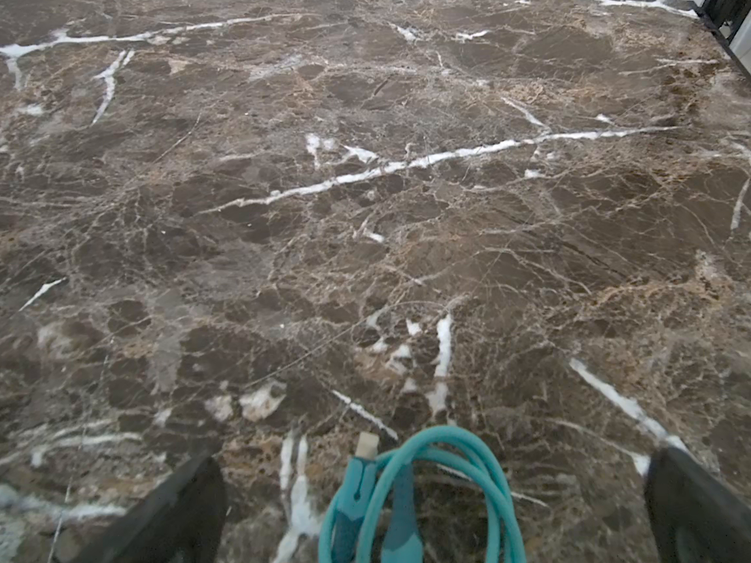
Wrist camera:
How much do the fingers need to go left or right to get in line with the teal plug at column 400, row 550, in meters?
Roughly 0.011 m left for the teal plug at column 400, row 550.

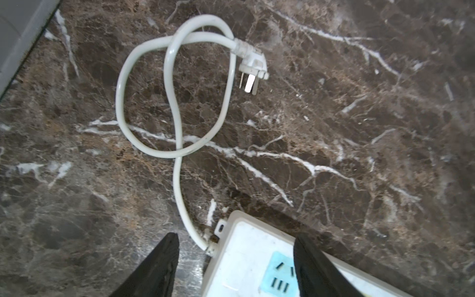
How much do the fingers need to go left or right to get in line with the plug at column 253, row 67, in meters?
Roughly 0.018 m right for the plug at column 253, row 67.

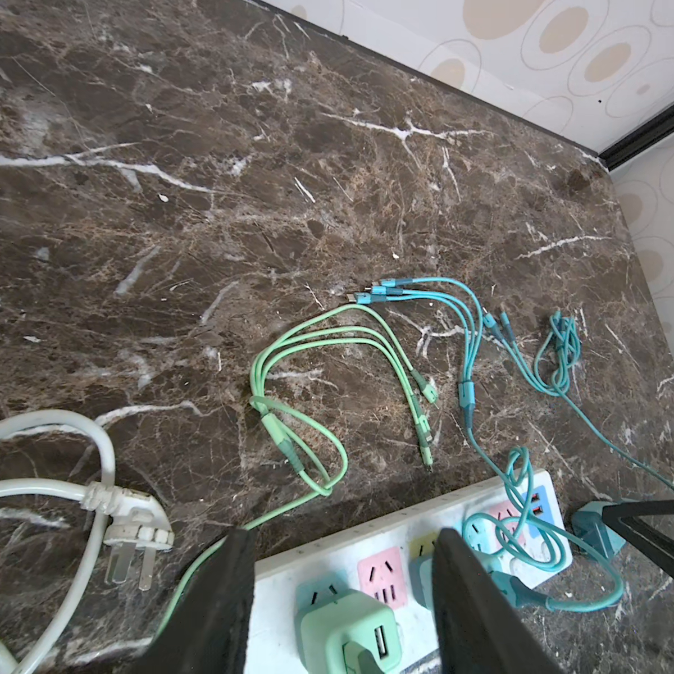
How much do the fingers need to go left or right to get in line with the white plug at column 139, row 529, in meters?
Roughly 0.101 m left for the white plug at column 139, row 529.

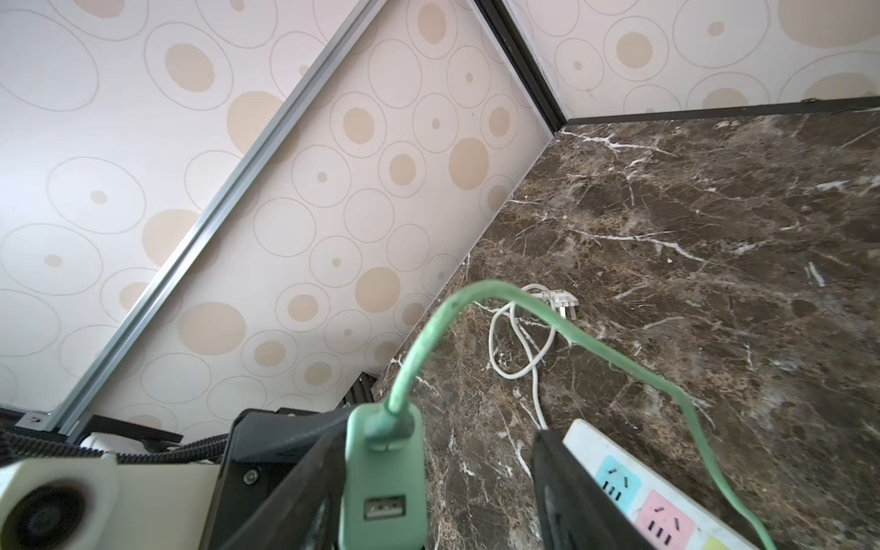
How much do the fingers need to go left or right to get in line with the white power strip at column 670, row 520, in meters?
Roughly 0.194 m right for the white power strip at column 670, row 520.

